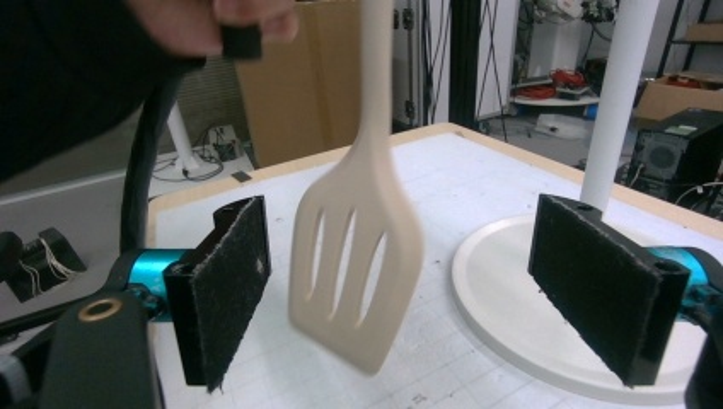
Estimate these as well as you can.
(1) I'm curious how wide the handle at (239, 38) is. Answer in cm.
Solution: 2.3 cm.
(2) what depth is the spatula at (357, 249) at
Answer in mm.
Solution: 154 mm.
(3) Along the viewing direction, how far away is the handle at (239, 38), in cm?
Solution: 22.4 cm.
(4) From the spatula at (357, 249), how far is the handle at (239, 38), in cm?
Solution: 15.6 cm.
